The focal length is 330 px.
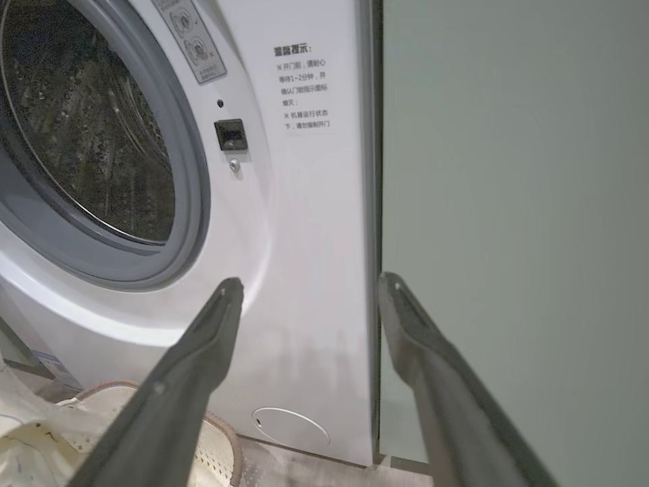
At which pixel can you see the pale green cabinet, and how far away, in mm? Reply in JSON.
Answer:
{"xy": [556, 203], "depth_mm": 199}

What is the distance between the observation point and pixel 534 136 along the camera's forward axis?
7.14 inches

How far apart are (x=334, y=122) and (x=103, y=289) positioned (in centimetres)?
37.9

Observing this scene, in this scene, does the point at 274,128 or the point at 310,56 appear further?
the point at 274,128

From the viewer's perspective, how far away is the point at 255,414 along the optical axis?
44.6cm

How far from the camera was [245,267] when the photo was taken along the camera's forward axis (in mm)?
315

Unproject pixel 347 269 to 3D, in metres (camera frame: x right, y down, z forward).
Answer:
(0.017, 0.021, 0.263)

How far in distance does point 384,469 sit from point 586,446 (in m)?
0.271

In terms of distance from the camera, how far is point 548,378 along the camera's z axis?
0.920ft

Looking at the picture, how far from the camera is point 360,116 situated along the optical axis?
0.196m

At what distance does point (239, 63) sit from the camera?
209mm

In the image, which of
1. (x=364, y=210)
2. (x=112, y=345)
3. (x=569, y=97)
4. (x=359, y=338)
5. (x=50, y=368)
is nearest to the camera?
(x=569, y=97)

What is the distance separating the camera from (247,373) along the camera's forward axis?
0.389 metres

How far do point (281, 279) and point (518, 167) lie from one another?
191mm

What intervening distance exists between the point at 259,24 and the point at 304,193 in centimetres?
10.4

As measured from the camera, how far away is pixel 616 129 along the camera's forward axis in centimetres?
17.1

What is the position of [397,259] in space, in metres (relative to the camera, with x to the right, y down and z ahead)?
(0.053, 0.012, 0.246)

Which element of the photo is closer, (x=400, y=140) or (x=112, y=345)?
(x=400, y=140)

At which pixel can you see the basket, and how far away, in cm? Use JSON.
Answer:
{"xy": [218, 433], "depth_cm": 39.5}
